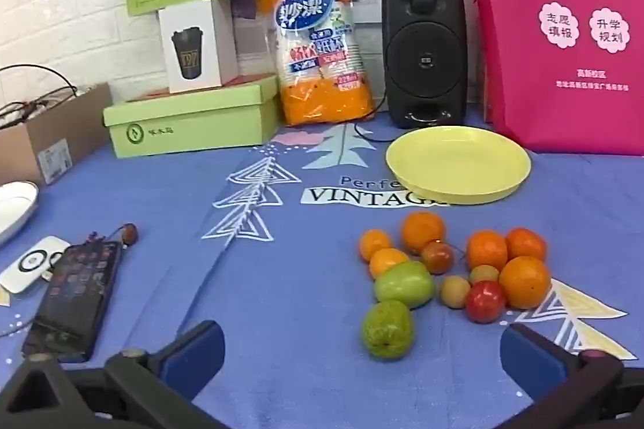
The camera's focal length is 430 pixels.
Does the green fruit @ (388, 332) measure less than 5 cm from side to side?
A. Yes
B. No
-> A.
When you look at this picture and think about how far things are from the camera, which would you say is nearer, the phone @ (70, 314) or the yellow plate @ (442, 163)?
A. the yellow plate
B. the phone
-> B.
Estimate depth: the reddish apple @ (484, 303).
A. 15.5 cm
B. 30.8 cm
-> B.
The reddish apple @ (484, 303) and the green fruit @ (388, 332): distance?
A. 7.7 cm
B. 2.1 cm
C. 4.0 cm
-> A.
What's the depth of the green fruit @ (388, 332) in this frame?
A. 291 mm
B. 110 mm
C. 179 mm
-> A.
